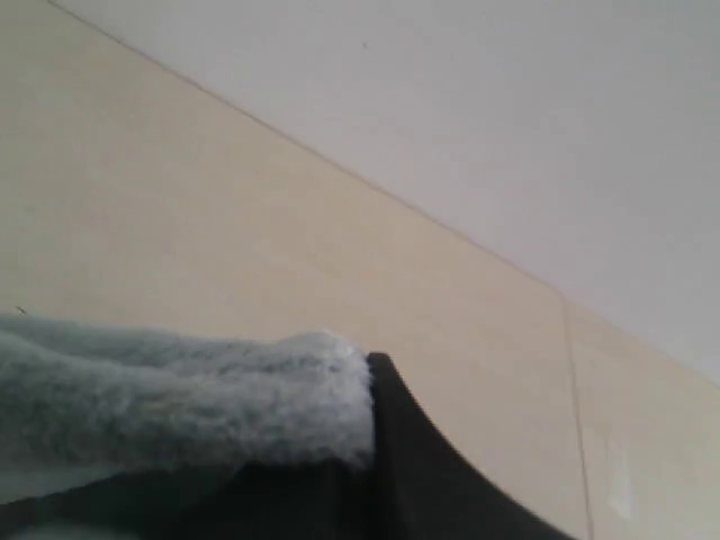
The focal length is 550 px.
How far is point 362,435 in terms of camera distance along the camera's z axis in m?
0.09

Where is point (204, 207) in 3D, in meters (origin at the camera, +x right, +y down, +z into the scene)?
(-0.122, -0.030, 0.439)

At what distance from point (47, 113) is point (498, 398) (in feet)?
1.45

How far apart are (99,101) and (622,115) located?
15.77 inches

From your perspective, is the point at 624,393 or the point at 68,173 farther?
the point at 624,393

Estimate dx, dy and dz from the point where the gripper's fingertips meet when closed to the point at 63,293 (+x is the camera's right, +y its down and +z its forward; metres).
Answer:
(-0.185, -0.002, 0.231)

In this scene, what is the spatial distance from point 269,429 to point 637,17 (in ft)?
1.26

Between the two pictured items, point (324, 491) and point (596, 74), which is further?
point (596, 74)

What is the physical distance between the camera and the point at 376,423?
8.8 cm

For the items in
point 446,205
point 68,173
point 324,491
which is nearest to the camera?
point 324,491

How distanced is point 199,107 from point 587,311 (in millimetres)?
491

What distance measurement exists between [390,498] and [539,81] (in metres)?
0.40

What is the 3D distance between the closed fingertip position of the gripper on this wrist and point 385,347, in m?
0.36

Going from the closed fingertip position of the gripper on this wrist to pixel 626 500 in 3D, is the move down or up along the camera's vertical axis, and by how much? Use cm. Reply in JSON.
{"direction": "down", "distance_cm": 21.5}

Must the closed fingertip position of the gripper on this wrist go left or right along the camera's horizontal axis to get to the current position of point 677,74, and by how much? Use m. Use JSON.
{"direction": "right", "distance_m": 0.224}

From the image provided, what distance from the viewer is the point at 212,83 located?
474 millimetres

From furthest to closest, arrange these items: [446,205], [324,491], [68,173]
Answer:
[446,205] > [68,173] > [324,491]

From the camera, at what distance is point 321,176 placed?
52.7 cm

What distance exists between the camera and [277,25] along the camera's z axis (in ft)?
1.35

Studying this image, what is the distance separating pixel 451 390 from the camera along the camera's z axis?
491 millimetres

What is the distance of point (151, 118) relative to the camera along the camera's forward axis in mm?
450

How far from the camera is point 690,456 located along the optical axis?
63.3 centimetres

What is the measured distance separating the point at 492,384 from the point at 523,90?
0.877 feet

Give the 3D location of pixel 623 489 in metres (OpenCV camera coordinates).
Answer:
(0.259, 0.239, 0.547)

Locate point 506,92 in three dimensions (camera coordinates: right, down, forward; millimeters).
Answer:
(113, -116, 425)

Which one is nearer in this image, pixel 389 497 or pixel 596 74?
pixel 389 497

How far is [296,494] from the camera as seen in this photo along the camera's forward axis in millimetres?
68
